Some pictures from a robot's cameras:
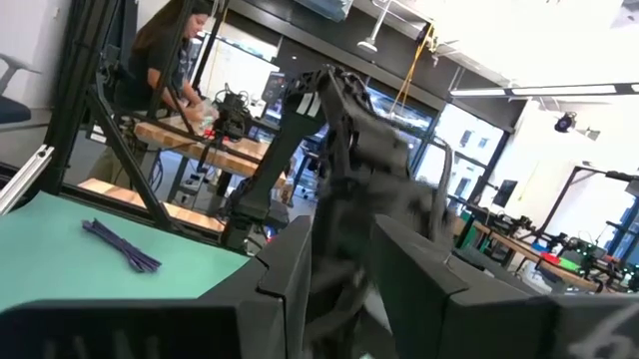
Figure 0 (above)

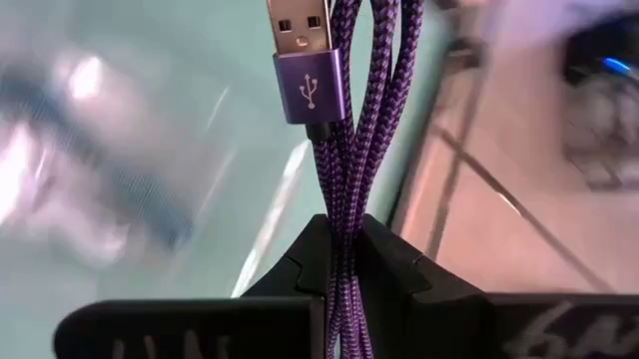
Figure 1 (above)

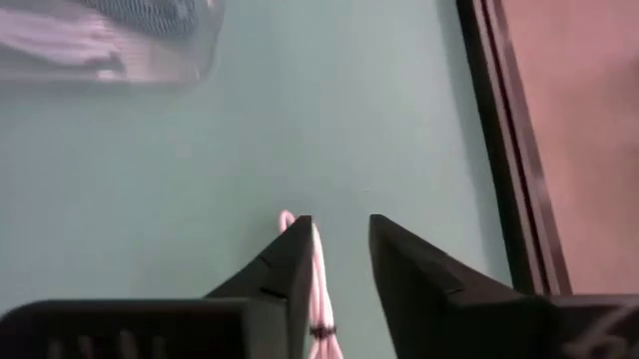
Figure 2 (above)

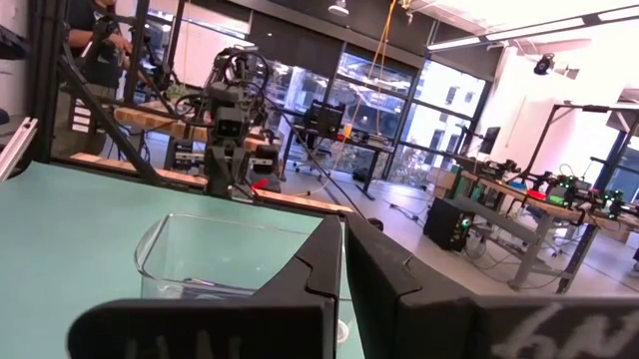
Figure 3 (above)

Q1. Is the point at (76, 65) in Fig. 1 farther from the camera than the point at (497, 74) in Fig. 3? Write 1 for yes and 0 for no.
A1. 0

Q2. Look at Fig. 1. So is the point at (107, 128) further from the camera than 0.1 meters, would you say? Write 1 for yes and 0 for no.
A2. 1

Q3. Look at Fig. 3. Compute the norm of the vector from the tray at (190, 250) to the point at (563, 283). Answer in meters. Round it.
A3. 3.6

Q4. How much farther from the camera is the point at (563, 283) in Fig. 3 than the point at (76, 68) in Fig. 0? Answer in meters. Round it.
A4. 2.4

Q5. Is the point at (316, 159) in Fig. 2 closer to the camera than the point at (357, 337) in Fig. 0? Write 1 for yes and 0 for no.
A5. 1

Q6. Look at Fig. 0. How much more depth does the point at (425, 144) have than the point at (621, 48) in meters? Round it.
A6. 1.6

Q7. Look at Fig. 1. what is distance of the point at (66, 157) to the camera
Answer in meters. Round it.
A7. 0.2

